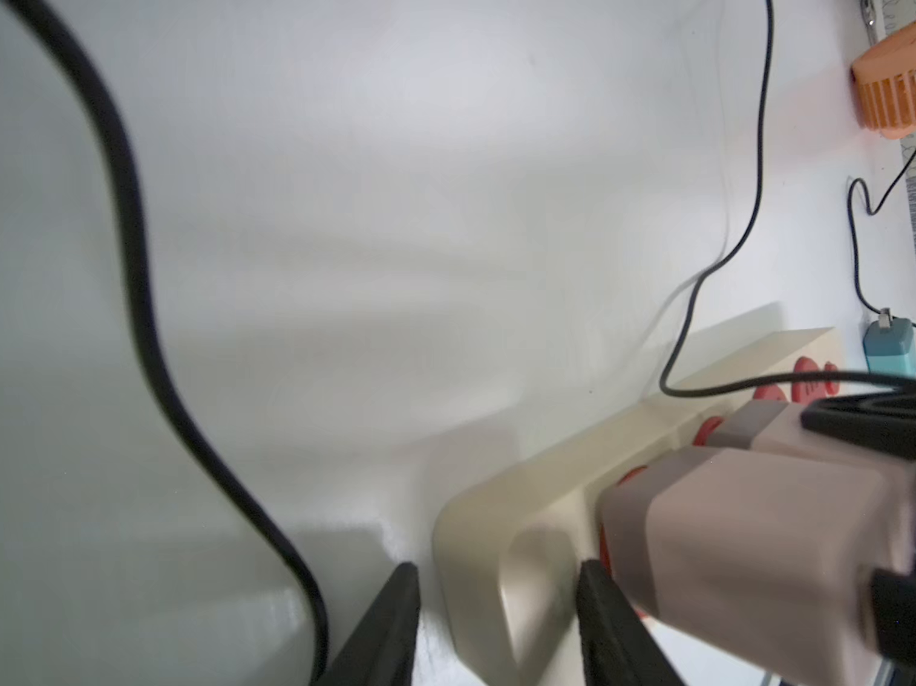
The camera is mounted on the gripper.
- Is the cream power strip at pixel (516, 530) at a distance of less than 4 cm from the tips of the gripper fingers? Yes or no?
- yes
